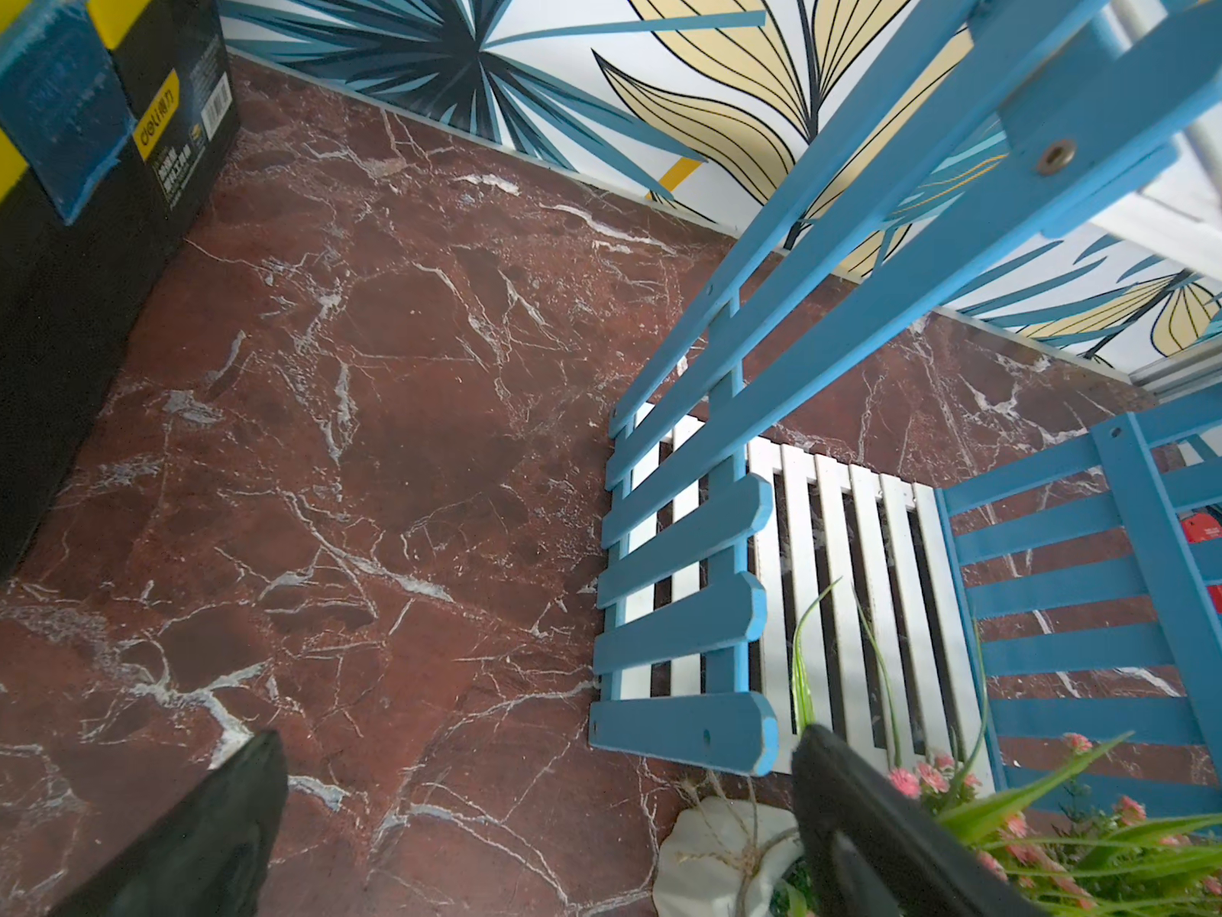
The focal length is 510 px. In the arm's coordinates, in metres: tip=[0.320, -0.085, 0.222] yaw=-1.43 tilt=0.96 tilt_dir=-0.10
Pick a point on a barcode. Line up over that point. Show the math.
Barcode: pixel (217, 106)
Where the gripper would land: (412, 728)
Gap right in the image ≈ -0.167 m
Gap up in the image ≈ 0.346 m
Image right, in the arm's axes = (cos(yaw), sin(yaw)) = (cos(-1.43), sin(-1.43)) = (0.140, -0.990)
Image up, in the arm's axes = (-sin(yaw), cos(yaw)) = (0.990, 0.140)
Move = gap right · image right + gap up · image up = -0.167 · (0.140, -0.990) + 0.346 · (0.990, 0.140) = (0.319, 0.214) m
Goal = tip + move = (0.320, -0.085) + (0.319, 0.214) = (0.639, 0.129) m
Length of the move = √(0.319² + 0.214²) = 0.384 m
Lined up already (within 0.02 m)? 0.384 ≥ 0.02, so no
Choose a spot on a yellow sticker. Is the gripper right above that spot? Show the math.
Yellow sticker: pixel (166, 103)
Where the gripper would land: (412, 728)
Gap right in the image ≈ -0.174 m
Gap up in the image ≈ 0.296 m
Image right, in the arm's axes = (cos(yaw), sin(yaw)) = (cos(-1.43), sin(-1.43)) = (0.140, -0.990)
Image up, in the arm's axes = (-sin(yaw), cos(yaw)) = (0.990, 0.140)
Move = gap right · image right + gap up · image up = -0.174 · (0.140, -0.990) + 0.296 · (0.990, 0.140) = (0.269, 0.214) m
Goal = tip + move = (0.320, -0.085) + (0.269, 0.214) = (0.589, 0.129) m
Length of the move = √(0.269² + 0.214²) = 0.344 m
Lined up (within 0.02 m)? 0.344 ≥ 0.02, so no
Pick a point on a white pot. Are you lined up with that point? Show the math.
White pot: pixel (696, 889)
Where the gripper would land: (412, 728)
Gap right in the image ≈ 0.134 m
Gap up in the image ≈ -0.065 m
Image right, in the arm's axes = (cos(yaw), sin(yaw)) = (cos(-1.43), sin(-1.43)) = (0.140, -0.990)
Image up, in the arm's axes = (-sin(yaw), cos(yaw)) = (0.990, 0.140)
Move = gap right · image right + gap up · image up = 0.134 · (0.140, -0.990) + (-0.065) · (0.990, 0.140) = (-0.046, -0.142) m
Goal = tip + move = (0.320, -0.085) + (-0.046, -0.142) = (0.274, -0.227) m
Length of the move = √((-0.046)² + (-0.142)²) = 0.149 m
Lined up (within 0.02 m)? 0.149 ≥ 0.02, so no
